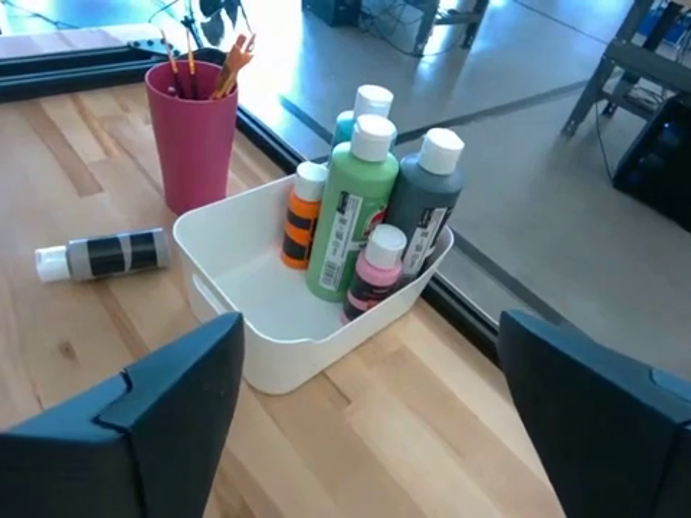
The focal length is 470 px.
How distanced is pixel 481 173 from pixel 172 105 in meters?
2.095

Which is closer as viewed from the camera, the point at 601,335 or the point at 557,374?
the point at 557,374

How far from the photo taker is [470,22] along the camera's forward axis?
132.23 inches

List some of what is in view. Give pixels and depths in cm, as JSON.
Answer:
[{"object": "magenta cup", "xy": [192, 123], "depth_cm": 38.3}, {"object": "white tray", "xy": [311, 324], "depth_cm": 39.3}]

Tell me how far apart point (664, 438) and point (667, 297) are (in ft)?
7.219

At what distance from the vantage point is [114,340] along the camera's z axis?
35.1cm

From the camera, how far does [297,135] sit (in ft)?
7.283

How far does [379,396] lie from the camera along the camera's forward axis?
36.2 centimetres

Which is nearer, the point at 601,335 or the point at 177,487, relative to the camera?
the point at 177,487

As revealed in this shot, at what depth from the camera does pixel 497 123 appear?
2.713m

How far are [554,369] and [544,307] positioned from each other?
176.7cm

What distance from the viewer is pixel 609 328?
1690mm

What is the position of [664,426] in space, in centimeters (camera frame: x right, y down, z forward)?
(4.3, 2.2, 6.3)

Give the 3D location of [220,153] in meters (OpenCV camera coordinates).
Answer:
(-0.113, -0.096, 0.424)

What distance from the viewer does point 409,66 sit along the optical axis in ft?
10.023

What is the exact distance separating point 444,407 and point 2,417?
12.03 inches

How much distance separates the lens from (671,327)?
1749 mm

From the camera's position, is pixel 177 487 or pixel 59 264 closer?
pixel 177 487
